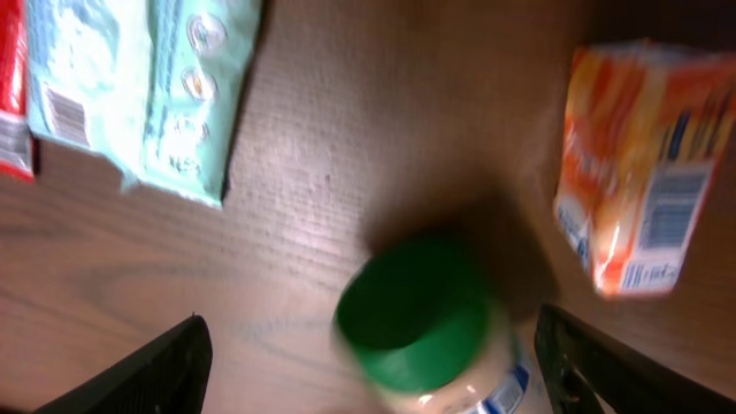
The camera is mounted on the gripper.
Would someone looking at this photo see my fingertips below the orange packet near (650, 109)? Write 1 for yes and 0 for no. 1
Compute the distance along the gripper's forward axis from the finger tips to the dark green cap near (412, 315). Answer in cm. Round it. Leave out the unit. 3
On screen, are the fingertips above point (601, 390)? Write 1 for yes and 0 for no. 1
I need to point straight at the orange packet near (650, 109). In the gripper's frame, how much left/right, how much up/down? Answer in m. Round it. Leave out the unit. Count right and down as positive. [0.07, -0.05]
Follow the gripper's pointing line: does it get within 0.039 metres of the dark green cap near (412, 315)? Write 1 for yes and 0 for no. 1
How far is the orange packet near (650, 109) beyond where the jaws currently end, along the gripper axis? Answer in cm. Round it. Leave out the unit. 3
